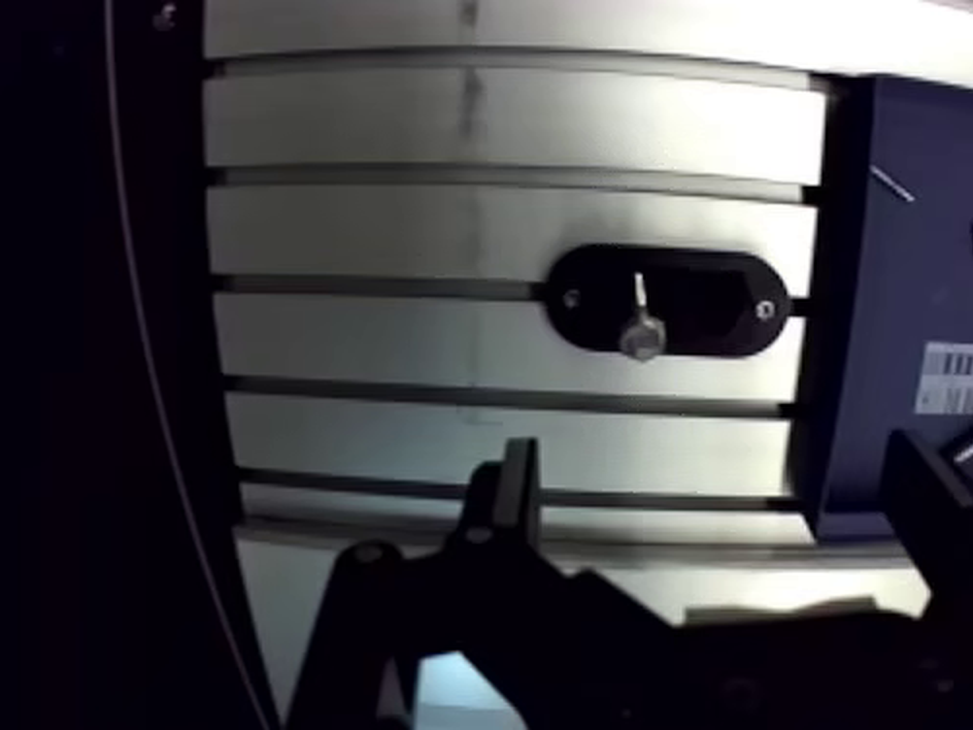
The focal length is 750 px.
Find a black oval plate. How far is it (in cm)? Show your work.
Location: (707, 301)
Edges: (531, 294), (790, 311)
Apparent size = √((790 − 531)² + (311 − 294)²) = 260 px
Real size ≈ 11.3 cm
Distance = focal length × real size / apparent size = 750 × 11.3 / 260 = 32.6 cm
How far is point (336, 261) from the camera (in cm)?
31.3
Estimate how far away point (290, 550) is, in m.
0.348
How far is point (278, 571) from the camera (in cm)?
35.2
